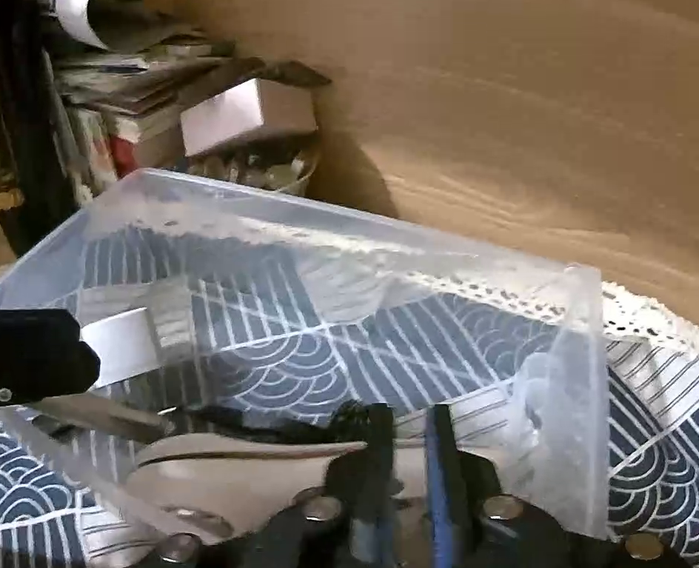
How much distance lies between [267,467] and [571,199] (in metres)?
0.247

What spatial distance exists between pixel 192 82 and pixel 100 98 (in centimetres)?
6.9

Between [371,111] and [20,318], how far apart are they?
26.2 cm

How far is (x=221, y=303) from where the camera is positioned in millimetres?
267

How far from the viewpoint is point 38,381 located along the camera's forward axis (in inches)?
4.54

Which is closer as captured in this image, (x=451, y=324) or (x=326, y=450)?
(x=326, y=450)

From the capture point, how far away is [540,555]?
0.062 metres

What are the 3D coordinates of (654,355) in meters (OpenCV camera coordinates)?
(0.177, 0.041, 0.221)

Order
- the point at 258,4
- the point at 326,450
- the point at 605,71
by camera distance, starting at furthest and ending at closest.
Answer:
the point at 258,4, the point at 605,71, the point at 326,450

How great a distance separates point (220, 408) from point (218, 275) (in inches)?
4.15

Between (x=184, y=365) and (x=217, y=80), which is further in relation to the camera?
(x=217, y=80)

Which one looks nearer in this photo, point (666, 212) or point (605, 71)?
point (605, 71)

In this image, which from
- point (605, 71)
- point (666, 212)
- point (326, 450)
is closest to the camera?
point (326, 450)

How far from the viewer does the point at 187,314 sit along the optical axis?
0.847 feet

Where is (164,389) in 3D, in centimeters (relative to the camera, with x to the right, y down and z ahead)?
(-9.6, 5.2, 21.5)

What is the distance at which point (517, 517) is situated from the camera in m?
0.072

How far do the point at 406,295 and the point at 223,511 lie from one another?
6.61 inches

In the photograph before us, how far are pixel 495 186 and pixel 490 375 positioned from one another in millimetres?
138

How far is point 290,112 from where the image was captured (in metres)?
0.300

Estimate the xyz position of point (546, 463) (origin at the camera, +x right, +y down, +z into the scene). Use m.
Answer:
(0.085, 0.079, 0.176)

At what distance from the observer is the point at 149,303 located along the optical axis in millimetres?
265

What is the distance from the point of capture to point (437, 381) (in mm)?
227

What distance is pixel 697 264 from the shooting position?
9.71 inches
